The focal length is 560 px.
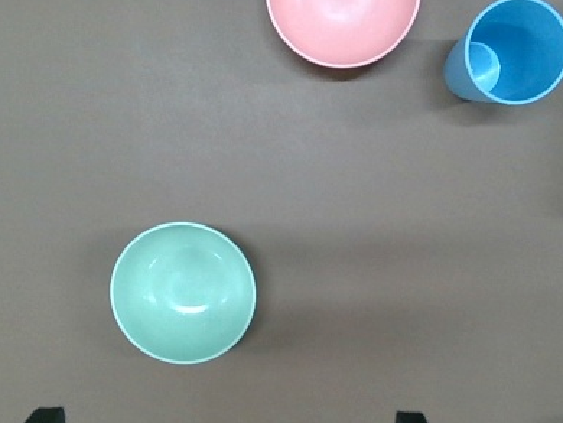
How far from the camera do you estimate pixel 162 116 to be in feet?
1.804

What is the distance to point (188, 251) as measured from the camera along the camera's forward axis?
0.553 metres

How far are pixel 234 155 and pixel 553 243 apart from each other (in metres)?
0.331

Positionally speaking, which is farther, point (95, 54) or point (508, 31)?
point (95, 54)

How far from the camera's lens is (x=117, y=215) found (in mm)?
561

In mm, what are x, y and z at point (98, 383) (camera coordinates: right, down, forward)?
(-191, 180, 577)

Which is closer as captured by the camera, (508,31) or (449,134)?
(508,31)

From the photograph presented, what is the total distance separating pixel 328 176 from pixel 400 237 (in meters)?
0.094

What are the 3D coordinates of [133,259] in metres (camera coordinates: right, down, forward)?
(-0.142, 0.046, 0.533)

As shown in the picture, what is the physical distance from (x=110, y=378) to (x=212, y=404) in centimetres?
11.1

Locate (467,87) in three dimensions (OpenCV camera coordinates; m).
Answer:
(0.159, -0.107, 0.483)

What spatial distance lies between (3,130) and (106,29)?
144 mm

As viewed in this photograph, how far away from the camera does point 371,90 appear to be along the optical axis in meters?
0.547

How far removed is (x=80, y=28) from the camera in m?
0.541

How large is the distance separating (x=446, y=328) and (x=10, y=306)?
44.8 centimetres

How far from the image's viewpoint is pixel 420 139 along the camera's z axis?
551 millimetres

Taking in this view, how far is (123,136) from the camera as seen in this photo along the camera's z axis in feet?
1.811

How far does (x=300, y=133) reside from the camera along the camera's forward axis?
551 mm

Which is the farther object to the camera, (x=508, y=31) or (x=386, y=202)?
(x=386, y=202)

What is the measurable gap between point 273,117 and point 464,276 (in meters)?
0.248

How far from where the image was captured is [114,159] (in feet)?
1.819
